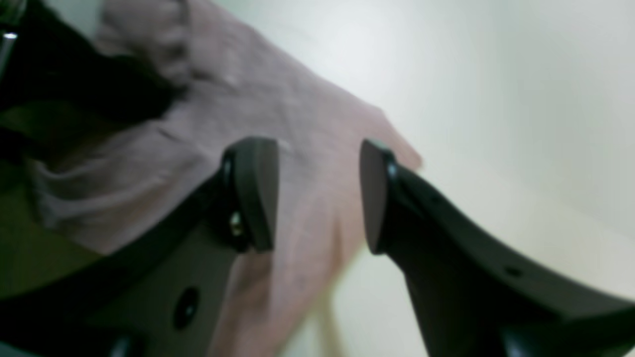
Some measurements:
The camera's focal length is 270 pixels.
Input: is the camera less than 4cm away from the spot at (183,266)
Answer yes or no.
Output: no
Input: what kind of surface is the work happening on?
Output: A pale, smooth tabletop-like surface
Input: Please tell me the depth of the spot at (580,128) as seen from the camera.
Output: 20.8cm
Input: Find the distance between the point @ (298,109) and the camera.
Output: 19.9cm
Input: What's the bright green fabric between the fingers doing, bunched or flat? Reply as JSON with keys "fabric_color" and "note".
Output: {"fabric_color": "greyish pink", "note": "The fabric isn't bright green; it's a muted greyish pink and looks loosely crumpled."}
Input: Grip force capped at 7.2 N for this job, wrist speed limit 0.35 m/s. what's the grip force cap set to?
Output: 7.2 N
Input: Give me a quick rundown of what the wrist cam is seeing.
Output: A crumpled greyish-pink piece of fabric lies on a pale, smooth surface. Two dark gripper fingers reach up from the bottom of the view, and another dark shape, possibly a second gripper, is at the cloth on the left. The image is fairly blurry.
